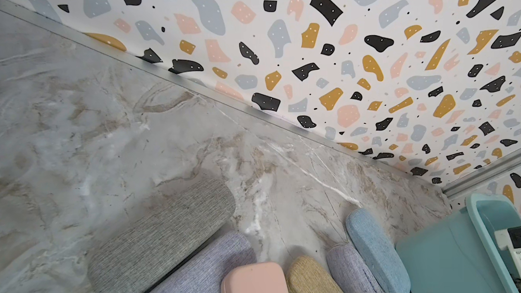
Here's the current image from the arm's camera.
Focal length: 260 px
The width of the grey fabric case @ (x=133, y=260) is 5.7cm.
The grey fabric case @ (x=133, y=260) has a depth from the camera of 24.2cm.
